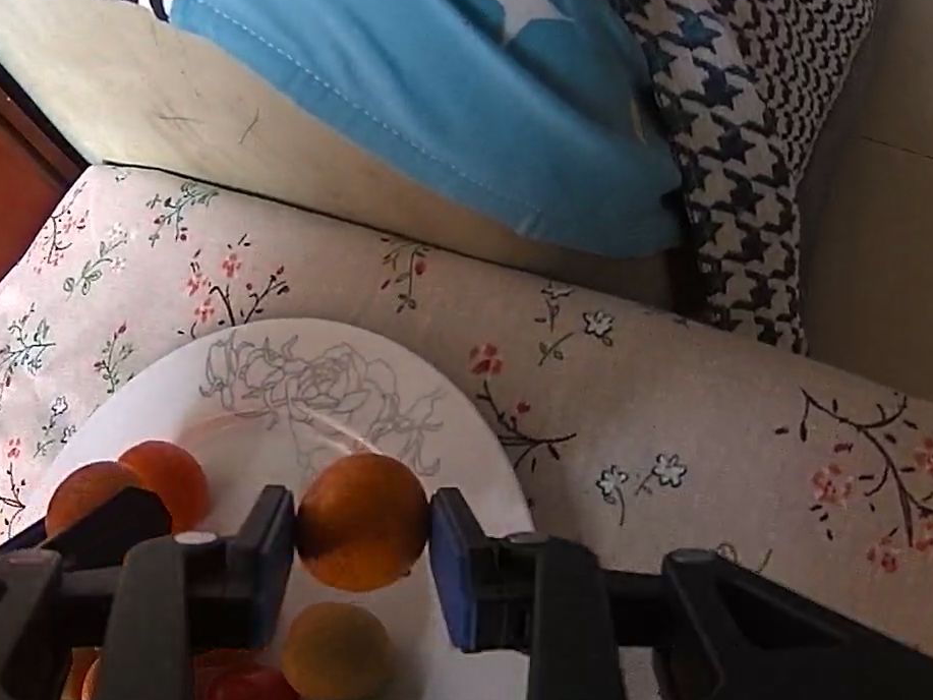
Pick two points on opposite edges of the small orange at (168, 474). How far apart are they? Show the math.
Physical size: about 3.1 cm
Opposite edges: (143, 442), (203, 520)
Size in the image = sqrt((203 - 143)^2 + (520 - 442)^2) = 98 px
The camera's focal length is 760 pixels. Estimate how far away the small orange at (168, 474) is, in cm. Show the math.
Depth = focal length * physical size / size in the image = 760 * 3.1 / 98 = 24.0 cm
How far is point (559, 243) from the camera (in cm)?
21.7
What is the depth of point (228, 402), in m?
0.251
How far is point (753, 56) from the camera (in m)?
0.275
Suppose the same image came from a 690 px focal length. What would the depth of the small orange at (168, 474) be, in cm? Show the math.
Depth = focal length * physical size / size in the image = 690 * 3.1 / 98 = 21.8 cm
